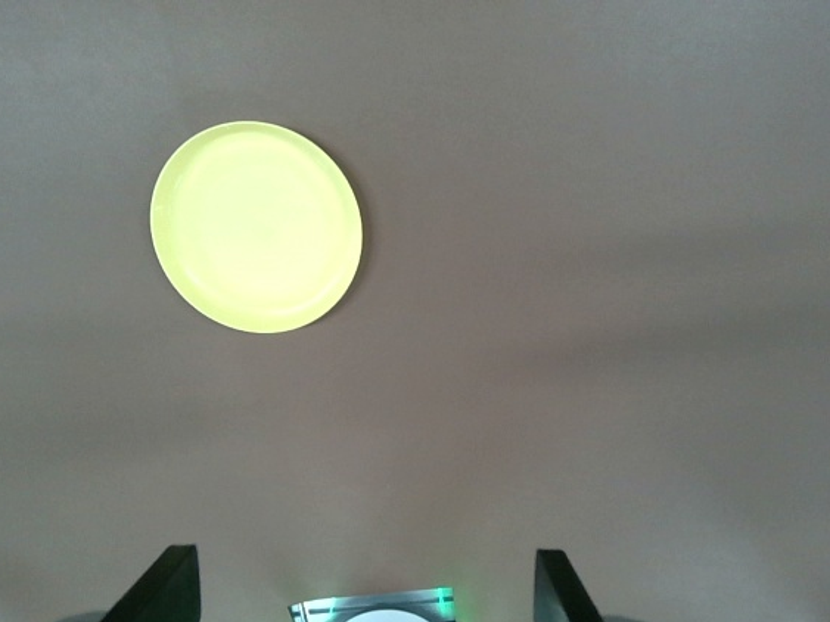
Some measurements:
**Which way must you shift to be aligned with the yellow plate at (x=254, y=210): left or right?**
In this image, the yellow plate sits on the gripper's left.

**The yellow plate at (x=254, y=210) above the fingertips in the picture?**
Yes.

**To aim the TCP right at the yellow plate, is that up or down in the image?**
For the jaws to point directly at the yellow plate, the camera frame direction is up.

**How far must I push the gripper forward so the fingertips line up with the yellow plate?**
Along the gripper's pointing direction, the yellow plate lies ahead of the fingertips by 36.0cm.

